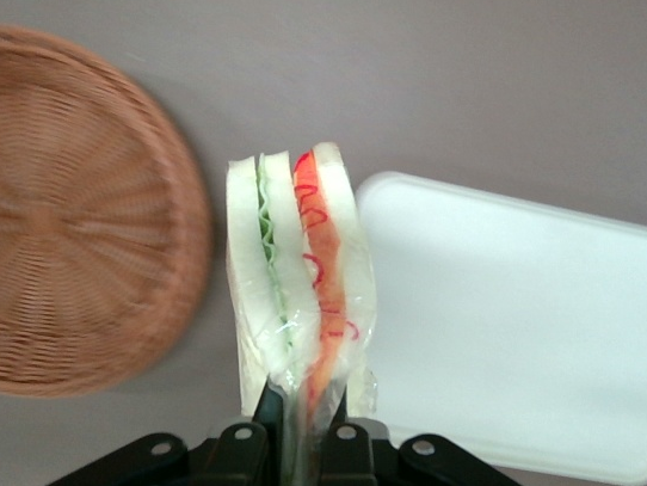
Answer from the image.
> What's farther from the viewpoint: the point at column 507, row 166 or the point at column 79, row 484?
A: the point at column 79, row 484
B: the point at column 507, row 166
B
> What's farther from the viewpoint: the point at column 256, row 34 or the point at column 507, row 435?
A: the point at column 256, row 34
B: the point at column 507, row 435
B
> If you stretched a string from the point at column 122, row 12 straight to the point at column 256, row 34, how long would it be?
A: 6.2 centimeters
B: 11.0 centimeters
C: 19.7 centimeters
D: 3.5 centimeters
B
> please estimate depth for the point at column 401, row 189
A: 41.7 centimeters
B: 88.9 centimeters
C: 19.6 centimeters
D: 9.2 centimeters
A
> need distance the point at column 11, row 108 to the point at column 507, row 166
A: 67.2 centimeters
B: 17.4 centimeters
C: 27.3 centimeters
D: 42.8 centimeters
D
